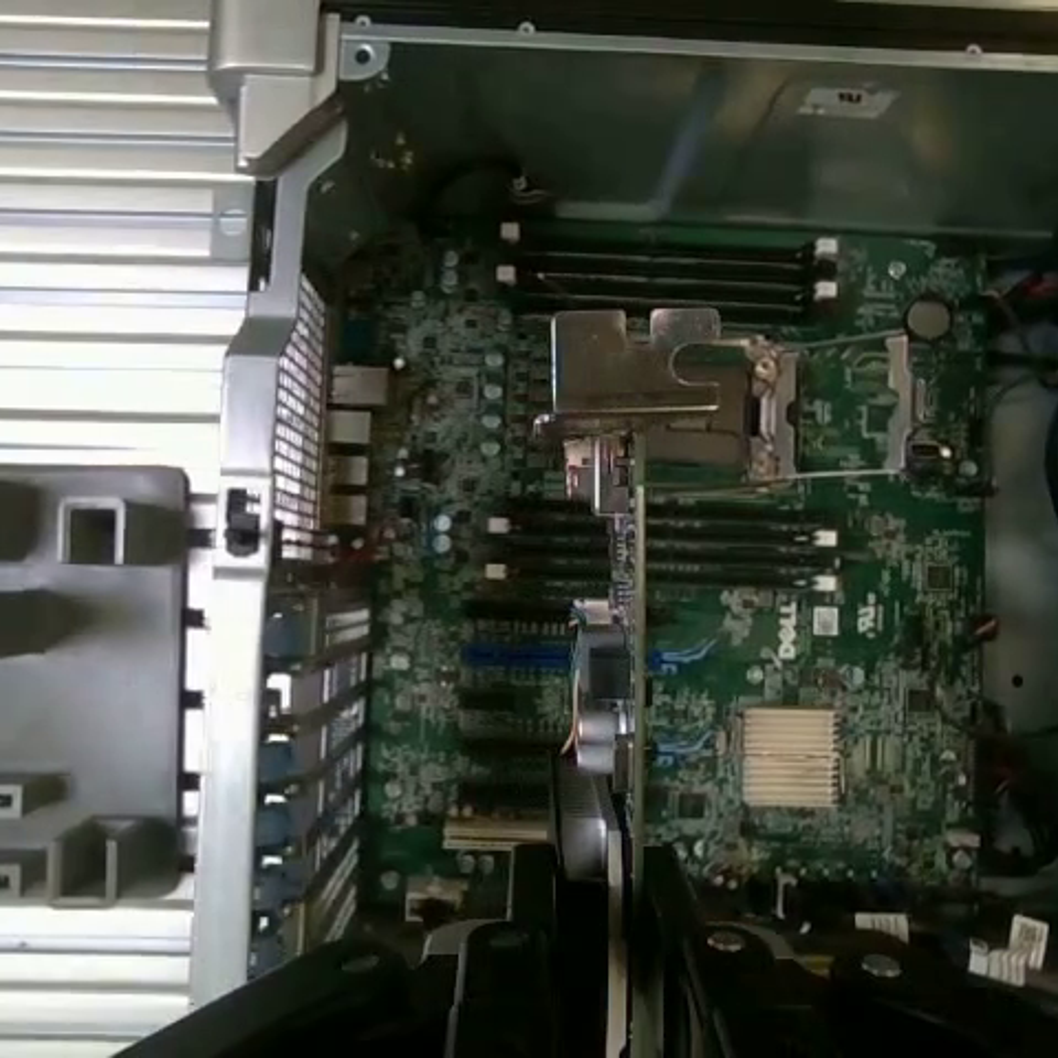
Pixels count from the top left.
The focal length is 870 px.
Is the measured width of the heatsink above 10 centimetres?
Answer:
nope
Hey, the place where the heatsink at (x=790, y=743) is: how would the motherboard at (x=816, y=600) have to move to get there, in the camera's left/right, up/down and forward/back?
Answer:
left: 1.6 centimetres, down: 6.5 centimetres, back: 1.1 centimetres
